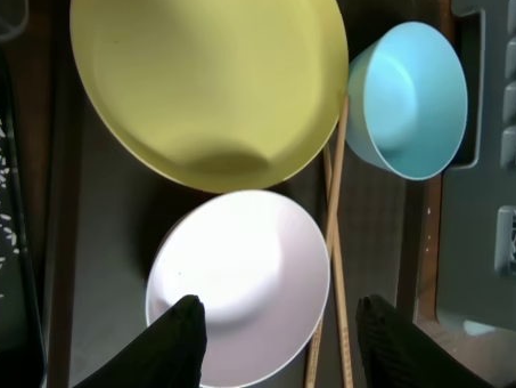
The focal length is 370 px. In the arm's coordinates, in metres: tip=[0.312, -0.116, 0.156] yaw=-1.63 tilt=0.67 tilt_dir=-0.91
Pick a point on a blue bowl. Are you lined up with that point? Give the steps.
Blue bowl: pixel (408, 91)
Going straight down, the gripper lands at: (146, 228)
Offset right in the picture: about 0.224 m
Offset up in the picture: about 0.109 m
Picture right, in the arm's axes = (cos(yaw), sin(yaw)) = (cos(-1.63), sin(-1.63)) = (-0.059, -0.998)
Picture up, in the arm's axes = (-sin(yaw), cos(yaw)) = (0.998, -0.059)
Move = offset right * picture right + offset up * picture up = 0.224 * (-0.059, -0.998) + 0.109 * (0.998, -0.059) = (0.096, -0.230) m
New position = tip + move = (0.312, -0.116) + (0.096, -0.230) = (0.408, -0.346) m
Distance to move = sqrt(0.096^2 + (-0.230)^2) = 0.249 m
Lined up (within 0.02 m)? 0.249 >= 0.02, so no
